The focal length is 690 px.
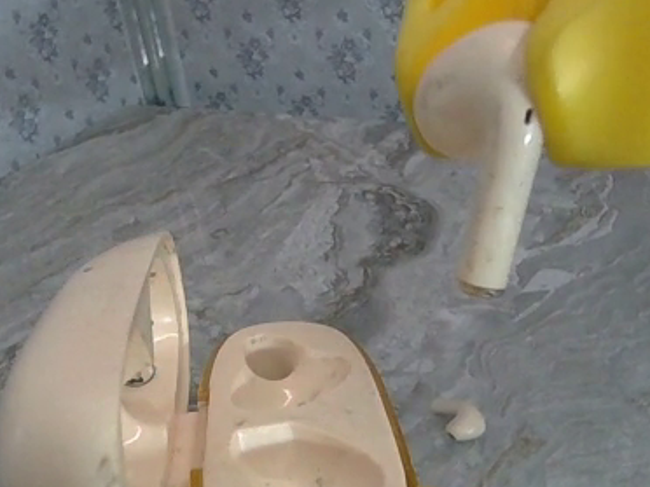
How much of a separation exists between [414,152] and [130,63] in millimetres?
407

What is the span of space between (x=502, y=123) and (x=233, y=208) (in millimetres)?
480

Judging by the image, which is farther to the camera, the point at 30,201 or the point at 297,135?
the point at 297,135

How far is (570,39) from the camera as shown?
6.9 cm

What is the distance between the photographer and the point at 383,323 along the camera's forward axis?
40.3 cm

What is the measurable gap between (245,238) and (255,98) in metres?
0.364

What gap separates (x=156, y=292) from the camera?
0.085m

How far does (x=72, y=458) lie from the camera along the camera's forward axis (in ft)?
0.187

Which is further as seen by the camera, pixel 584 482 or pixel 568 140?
pixel 584 482

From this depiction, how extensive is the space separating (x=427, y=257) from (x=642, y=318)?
5.31 inches

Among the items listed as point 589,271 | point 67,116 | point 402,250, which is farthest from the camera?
point 67,116

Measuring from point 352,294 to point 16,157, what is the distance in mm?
433

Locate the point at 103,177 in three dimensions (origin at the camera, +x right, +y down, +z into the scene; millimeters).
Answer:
(-204, -61, 627)

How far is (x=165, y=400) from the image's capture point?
79 mm

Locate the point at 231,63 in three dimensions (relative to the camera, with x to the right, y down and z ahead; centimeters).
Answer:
(-11.1, -21.2, 81.7)

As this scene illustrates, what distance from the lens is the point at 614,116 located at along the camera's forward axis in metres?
0.072

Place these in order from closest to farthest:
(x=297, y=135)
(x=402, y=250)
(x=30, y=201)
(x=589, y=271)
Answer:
1. (x=589, y=271)
2. (x=402, y=250)
3. (x=30, y=201)
4. (x=297, y=135)

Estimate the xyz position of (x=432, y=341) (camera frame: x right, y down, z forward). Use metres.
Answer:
(0.060, 0.055, 0.385)

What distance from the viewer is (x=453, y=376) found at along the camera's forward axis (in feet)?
1.178

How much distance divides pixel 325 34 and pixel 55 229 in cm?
36.4

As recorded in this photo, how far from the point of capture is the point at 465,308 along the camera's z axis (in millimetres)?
409

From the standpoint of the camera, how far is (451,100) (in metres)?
0.081

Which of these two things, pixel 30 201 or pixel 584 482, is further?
pixel 30 201
